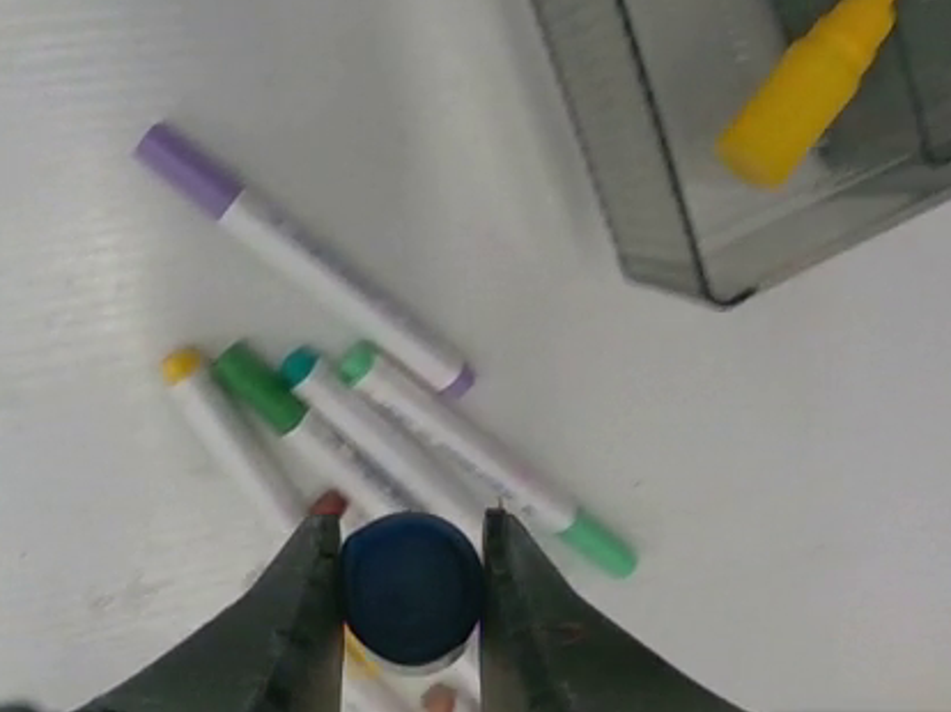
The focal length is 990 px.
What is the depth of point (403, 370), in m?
0.31
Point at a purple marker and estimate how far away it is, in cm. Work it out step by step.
Pixel: (173, 157)
Edge pixels: (145, 135), (465, 392)
Span in pixels = √((465 − 145)² + (392 − 135)²) = 410 px
Real span ≈ 12.2 cm
Depth = focal length × real span / span in pixels = 990 × 12.2 / 410 = 29.5 cm
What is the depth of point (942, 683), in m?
0.38
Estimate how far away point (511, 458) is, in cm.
32.6
